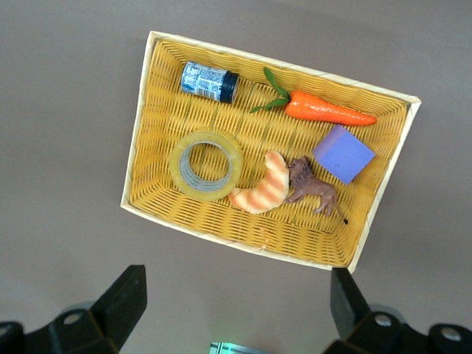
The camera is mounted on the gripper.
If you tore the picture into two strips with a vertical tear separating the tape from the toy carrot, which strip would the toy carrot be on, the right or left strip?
right
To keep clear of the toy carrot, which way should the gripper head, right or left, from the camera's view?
left
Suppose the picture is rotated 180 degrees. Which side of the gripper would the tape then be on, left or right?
right
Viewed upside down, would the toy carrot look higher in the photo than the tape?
no
